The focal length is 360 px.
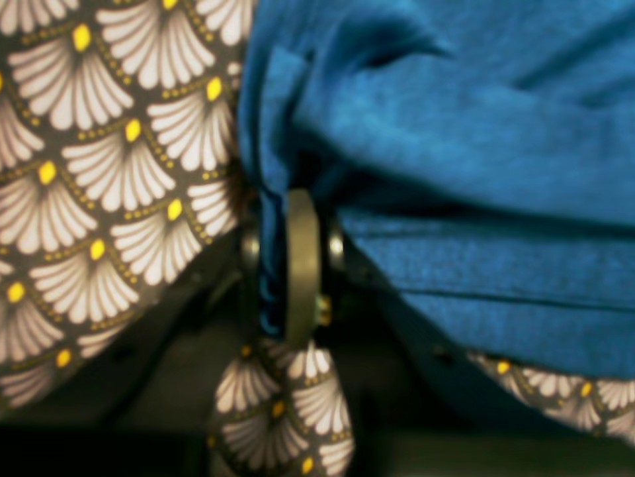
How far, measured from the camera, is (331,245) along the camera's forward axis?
0.312ft

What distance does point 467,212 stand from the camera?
0.408 ft

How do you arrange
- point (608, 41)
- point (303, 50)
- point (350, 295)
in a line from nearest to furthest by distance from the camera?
point (350, 295)
point (303, 50)
point (608, 41)

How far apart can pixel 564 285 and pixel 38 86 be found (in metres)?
0.19

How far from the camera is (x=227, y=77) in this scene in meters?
0.11

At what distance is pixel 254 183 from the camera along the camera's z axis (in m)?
0.11

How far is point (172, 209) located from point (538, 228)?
125 mm

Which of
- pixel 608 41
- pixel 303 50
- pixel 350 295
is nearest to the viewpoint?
pixel 350 295

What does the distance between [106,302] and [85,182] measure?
0.130 feet

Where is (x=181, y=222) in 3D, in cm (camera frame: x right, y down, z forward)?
(-4.5, -0.5, 11.5)

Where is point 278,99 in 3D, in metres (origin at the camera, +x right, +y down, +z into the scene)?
(-0.012, -0.040, 0.104)

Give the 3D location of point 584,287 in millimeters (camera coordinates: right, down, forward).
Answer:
(97, 18, 141)

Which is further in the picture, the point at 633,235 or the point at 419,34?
the point at 633,235

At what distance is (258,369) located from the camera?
0.419ft

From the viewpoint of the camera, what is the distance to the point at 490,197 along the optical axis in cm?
12.1

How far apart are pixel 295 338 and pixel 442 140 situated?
0.252 ft

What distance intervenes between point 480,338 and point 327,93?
0.333ft

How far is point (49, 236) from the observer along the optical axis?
106 millimetres

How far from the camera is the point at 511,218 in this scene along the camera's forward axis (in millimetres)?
129

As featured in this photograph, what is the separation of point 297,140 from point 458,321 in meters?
0.09

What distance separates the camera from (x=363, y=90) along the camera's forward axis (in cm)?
11.2

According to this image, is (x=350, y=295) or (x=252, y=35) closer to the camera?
(x=350, y=295)

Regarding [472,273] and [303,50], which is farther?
[472,273]
